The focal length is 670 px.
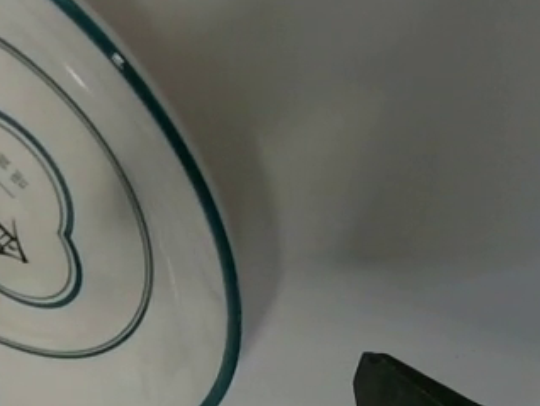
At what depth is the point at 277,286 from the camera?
0.603 ft

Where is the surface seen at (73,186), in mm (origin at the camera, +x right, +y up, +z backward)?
(-56, 5, -188)

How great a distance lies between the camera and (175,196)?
17.7cm

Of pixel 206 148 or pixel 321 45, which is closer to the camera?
pixel 321 45

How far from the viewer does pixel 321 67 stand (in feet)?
0.473

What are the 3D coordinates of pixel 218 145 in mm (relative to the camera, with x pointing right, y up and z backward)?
(-13, 14, -164)

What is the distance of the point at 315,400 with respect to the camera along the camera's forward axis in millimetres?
206

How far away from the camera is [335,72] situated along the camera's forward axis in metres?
0.144

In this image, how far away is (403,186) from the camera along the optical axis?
15.4cm

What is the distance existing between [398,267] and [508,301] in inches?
1.02

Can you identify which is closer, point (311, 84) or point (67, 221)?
point (311, 84)

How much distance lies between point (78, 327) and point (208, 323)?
0.181 ft

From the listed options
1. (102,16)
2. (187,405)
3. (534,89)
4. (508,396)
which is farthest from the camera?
(187,405)

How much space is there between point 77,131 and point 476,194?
3.94 inches

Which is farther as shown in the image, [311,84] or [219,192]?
[219,192]

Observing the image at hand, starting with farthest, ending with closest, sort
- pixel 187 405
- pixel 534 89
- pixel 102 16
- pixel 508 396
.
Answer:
pixel 187 405 > pixel 508 396 > pixel 102 16 > pixel 534 89

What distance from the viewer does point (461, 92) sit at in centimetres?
13.8

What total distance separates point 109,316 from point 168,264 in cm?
4.0

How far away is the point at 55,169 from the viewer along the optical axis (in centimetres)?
18.7

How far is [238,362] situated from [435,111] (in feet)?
0.333

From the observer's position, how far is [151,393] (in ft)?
0.768

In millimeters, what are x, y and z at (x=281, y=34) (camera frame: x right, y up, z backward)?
(2, 34, -143)

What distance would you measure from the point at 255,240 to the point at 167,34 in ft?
0.187
